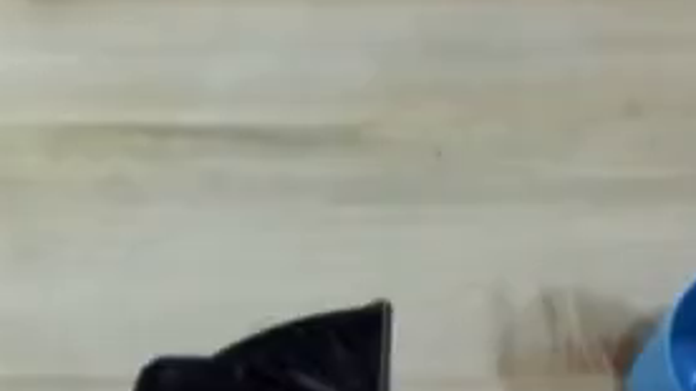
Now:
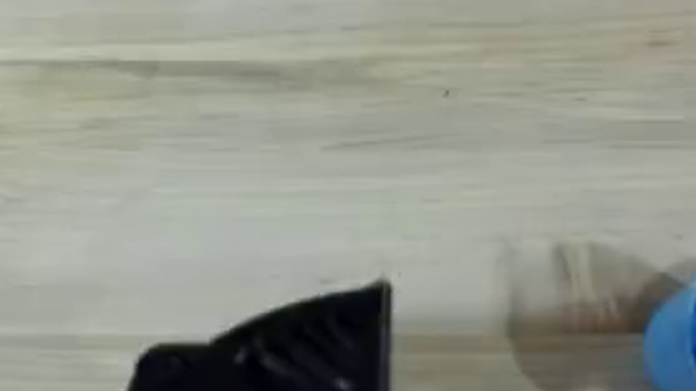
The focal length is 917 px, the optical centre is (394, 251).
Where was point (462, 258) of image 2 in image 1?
[455, 303]
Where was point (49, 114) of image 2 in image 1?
[68, 172]
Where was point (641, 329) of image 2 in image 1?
[627, 369]
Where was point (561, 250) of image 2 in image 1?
[548, 296]
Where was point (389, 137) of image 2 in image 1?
[386, 192]
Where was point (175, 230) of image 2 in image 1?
[183, 278]
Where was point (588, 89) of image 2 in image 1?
[570, 149]
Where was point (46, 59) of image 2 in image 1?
[68, 123]
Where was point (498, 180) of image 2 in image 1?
[487, 231]
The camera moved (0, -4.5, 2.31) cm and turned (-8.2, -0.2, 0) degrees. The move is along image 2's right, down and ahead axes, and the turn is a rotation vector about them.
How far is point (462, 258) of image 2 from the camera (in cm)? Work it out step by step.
Same point in image 1: (455, 303)
Lens distortion: small
With the camera's turn undone = (455, 303) rotated by (8.2, 0.2, 0) degrees = (458, 172)
Disparity in y = 172 − 258 = -86 px
Pixels from centre = 172 − 251 = -79 px
Depth = (focal length × move down − pixels from centre × move ahead) ÷ disparity = (917 × (-4.5) − (-79) × 2.31) ÷ (-86) = (-4126.5 − (-182.49)) ÷ (-86) = -3944.01 ÷ (-86) = 45.9 cm
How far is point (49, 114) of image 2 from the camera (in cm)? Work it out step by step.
Same point in image 1: (68, 172)
Lens distortion: small
With the camera's turn undone = (68, 172) rotated by (8.2, 0.2, 0) degrees = (64, 37)
Disparity in y = 37 − 114 = -77 px
Pixels from centre = 37 − 251 = -214 px
Depth = (focal length × move down − pixels from centre × move ahead) ÷ disparity = (917 × (-4.5) − (-214) × 2.31) ÷ (-77) = (-4126.5 − (-494.34)) ÷ (-77) = -3632.16 ÷ (-77) = 47.2 cm
